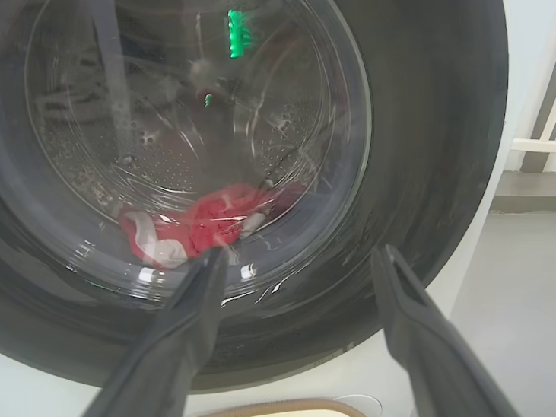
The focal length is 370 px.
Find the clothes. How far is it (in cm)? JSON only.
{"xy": [200, 223], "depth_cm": 39.9}
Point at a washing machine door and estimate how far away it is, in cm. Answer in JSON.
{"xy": [436, 122], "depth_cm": 27.6}
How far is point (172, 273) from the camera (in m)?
0.367
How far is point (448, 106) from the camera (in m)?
0.270
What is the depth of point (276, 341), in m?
0.346
